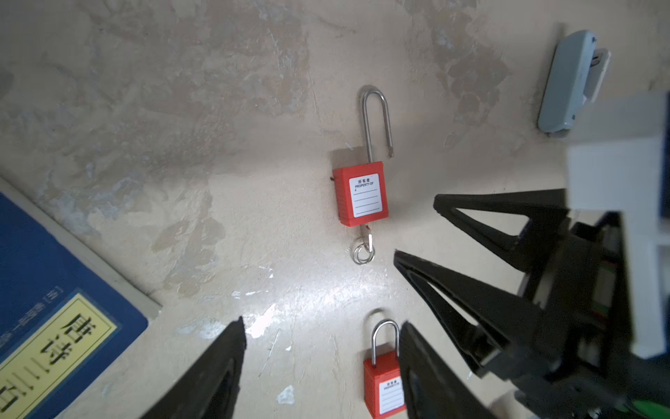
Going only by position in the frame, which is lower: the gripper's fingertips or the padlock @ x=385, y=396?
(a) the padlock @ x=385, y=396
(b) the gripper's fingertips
a
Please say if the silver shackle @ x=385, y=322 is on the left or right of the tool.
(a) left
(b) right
b
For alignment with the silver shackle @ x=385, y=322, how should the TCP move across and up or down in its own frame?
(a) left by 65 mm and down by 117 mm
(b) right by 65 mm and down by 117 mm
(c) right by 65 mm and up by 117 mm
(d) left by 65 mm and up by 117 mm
b
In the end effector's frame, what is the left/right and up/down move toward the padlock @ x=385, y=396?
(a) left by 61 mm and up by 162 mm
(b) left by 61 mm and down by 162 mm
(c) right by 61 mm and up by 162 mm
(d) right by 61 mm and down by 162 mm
d
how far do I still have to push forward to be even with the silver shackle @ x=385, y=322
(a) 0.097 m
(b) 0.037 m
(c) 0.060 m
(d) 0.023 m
a
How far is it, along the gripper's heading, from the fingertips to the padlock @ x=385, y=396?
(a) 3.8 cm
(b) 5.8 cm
b
